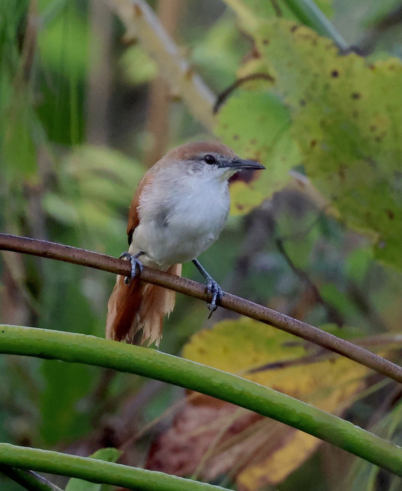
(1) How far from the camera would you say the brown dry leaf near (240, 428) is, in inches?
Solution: 19.2 inches
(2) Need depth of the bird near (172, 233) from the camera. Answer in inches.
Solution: 20.0 inches
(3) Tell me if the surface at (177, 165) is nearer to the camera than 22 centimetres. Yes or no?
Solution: no
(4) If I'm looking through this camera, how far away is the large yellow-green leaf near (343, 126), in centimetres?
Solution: 48.6 centimetres
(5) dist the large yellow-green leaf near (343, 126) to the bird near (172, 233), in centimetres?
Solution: 10.5 centimetres
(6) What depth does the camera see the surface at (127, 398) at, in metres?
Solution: 0.644 metres
